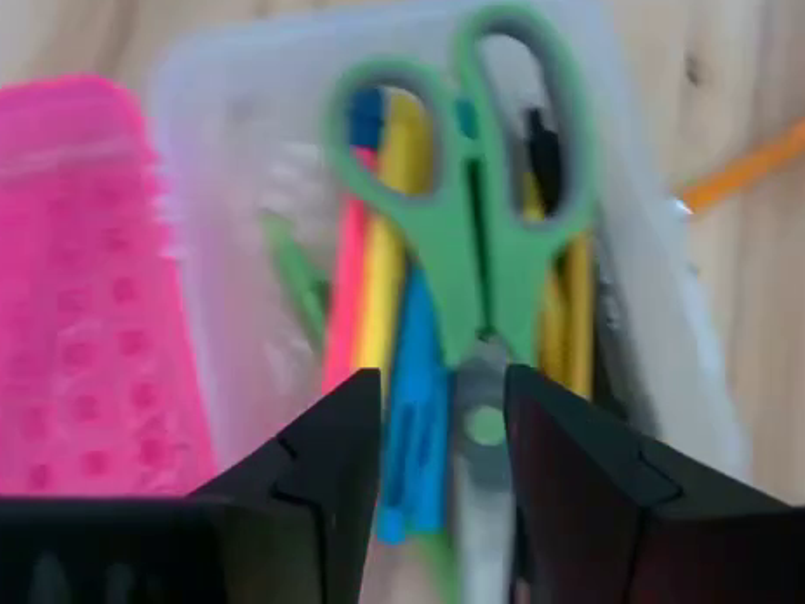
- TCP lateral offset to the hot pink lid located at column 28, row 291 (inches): left: 5.0
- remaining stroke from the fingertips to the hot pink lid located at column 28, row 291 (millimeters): 71
